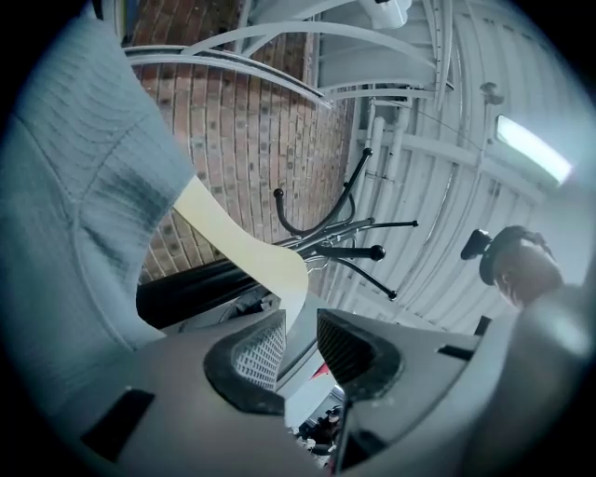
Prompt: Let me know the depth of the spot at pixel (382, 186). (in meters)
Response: 1.042 m

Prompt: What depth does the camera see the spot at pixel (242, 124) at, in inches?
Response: 18.4 in

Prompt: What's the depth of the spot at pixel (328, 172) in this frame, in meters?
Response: 1.032 m

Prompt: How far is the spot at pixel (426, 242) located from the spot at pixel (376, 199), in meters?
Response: 0.756 m

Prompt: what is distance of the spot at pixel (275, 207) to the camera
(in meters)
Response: 0.790 m

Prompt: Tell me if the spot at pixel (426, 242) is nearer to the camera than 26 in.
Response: no

